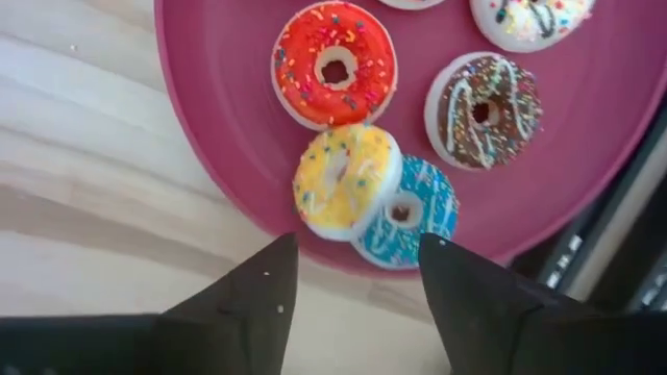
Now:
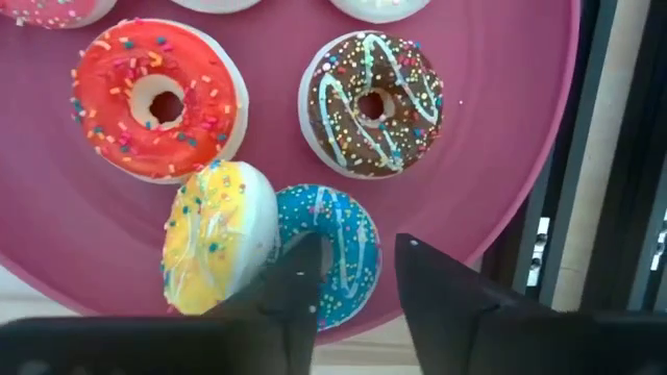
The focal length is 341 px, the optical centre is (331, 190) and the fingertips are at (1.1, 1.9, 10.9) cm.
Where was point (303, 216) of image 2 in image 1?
[409, 179]
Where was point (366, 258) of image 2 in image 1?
[448, 222]
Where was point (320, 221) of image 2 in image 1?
[420, 186]
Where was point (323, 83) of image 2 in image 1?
[458, 85]
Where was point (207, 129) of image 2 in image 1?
[368, 99]
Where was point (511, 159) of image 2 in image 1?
[571, 184]
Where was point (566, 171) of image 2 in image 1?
[607, 207]
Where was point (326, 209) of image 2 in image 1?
[428, 179]
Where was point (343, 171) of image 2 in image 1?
[444, 155]
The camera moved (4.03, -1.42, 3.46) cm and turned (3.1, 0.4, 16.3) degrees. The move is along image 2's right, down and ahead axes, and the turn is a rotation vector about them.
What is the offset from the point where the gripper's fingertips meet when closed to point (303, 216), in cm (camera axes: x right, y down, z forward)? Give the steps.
Match in image 1: (409, 179)
Lens distortion: small
Corrected for the turn = (409, 179) rotated by (-3.1, -0.4, -16.3) degrees = (403, 176)
Disparity in x = 403 - 303 = 100 px
Pixels from centre = 403 - 331 = 72 px
Depth = (focal length * move right - pixels from centre * move ahead) / disparity = (341 * 4.03 - 72 * 3.46) / 100 = (1374.23 - 249.12) / 100 = 1125.11 / 100 = 11.3 cm
Right of the camera = (x - centre x) * depth / focal length = (303 - 331) * 11.3 / 341 = -0.9 cm
Down from the camera = (y - centre y) * depth / focal length = (216 - 190) * 11.3 / 341 = 0.9 cm
Offset = (right, down, depth) - fingertips = (-0.9, 0.9, 11.3) - (1.1, 1.9, 10.9) = (-2.0, -1.0, 0.4) cm
Would closing now pinch that exact spot? maybe
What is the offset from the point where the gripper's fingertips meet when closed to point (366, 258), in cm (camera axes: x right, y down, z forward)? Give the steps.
Match in image 1: (448, 222)
Lens distortion: small
Corrected for the turn = (448, 222) rotated by (-3.1, -0.4, -16.3) degrees = (453, 206)
Disparity in x = 453 - 366 = 87 px
Pixels from centre = 453 - 331 = 122 px
Depth = (focal length * move right - pixels from centre * move ahead) / disparity = (341 * 4.03 - 122 * 3.46) / 87 = (1374.23 - 422.12) / 87 = 952.11 / 87 = 10.9 cm
Right of the camera = (x - centre x) * depth / focal length = (366 - 331) * 10.9 / 341 = 1.1 cm
Down from the camera = (y - centre y) * depth / focal length = (258 - 190) * 10.9 / 341 = 2.2 cm
Offset = (right, down, depth) - fingertips = (1.1, 2.2, 10.9) - (1.1, 1.9, 10.9) = (0.0, 0.3, 0.0) cm
Would closing now pinch that exact spot? yes
